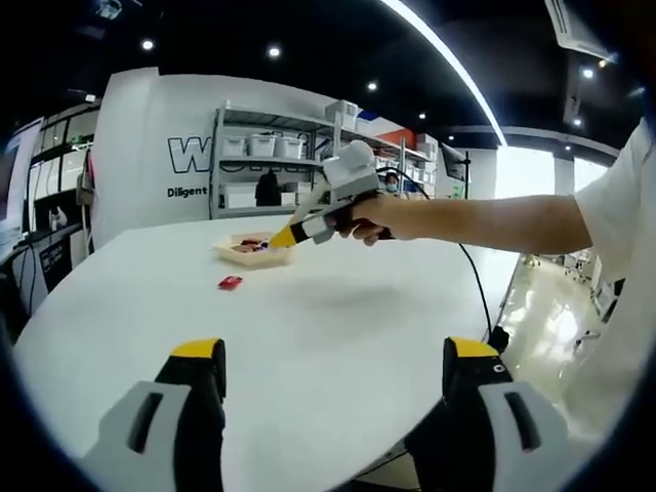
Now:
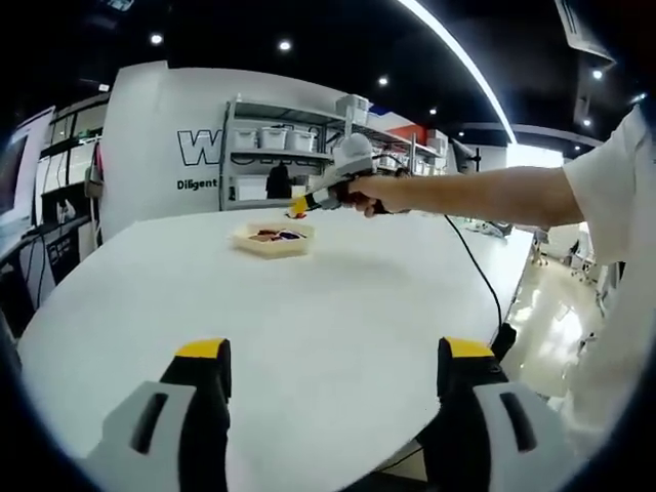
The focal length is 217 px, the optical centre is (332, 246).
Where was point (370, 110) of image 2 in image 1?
[359, 115]
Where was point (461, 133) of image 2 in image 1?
[451, 137]
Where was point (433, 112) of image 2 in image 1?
[422, 116]
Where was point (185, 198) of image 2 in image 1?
[175, 206]
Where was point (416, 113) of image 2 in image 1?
[405, 117]
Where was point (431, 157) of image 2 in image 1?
[420, 161]
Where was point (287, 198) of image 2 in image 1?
[277, 205]
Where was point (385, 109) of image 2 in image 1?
[375, 114]
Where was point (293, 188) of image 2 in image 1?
[283, 195]
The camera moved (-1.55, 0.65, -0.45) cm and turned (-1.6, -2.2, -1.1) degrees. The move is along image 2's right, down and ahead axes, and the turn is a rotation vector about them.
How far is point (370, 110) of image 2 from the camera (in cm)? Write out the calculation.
Match in image 1: (359, 115)
Lens distortion: too large to triangulate
Depth by eye ~ 334.1 cm
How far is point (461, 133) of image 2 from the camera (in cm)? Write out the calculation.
Match in image 1: (451, 137)
Lens distortion: too large to triangulate
Depth by eye ~ 445.5 cm
